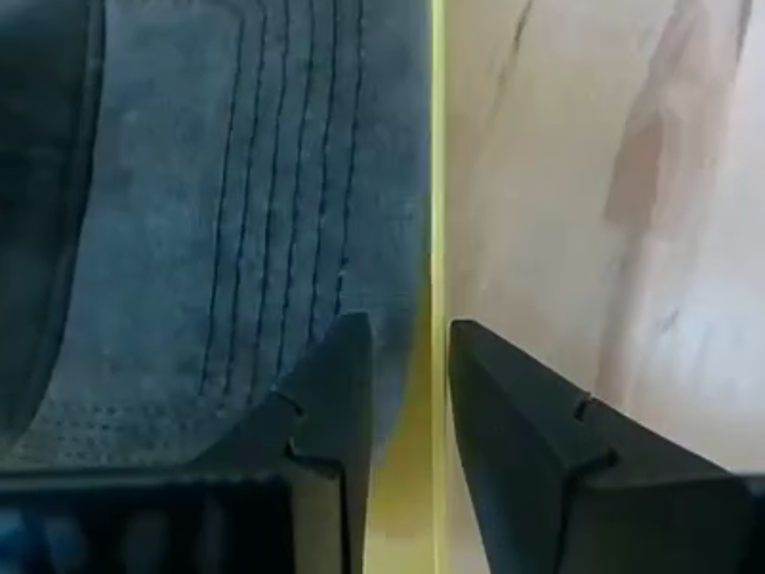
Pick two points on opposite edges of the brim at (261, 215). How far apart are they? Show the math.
True size ≈ 7.1 cm
Edges: (87, 185), (424, 243)
Apparent size = √((424 - 87)² + (243 - 185)²) = 342 px
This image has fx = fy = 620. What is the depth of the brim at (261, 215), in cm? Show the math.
Distance from the camera = focal length · true size / apparent size = 620 · 7.1 / 342 = 12.9 cm
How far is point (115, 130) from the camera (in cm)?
13.1
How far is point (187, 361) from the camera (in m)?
0.122
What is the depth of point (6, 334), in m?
0.126
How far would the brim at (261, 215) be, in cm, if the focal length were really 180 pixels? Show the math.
Distance from the camera = focal length · true size / apparent size = 180 · 7.1 / 342 = 3.7 cm
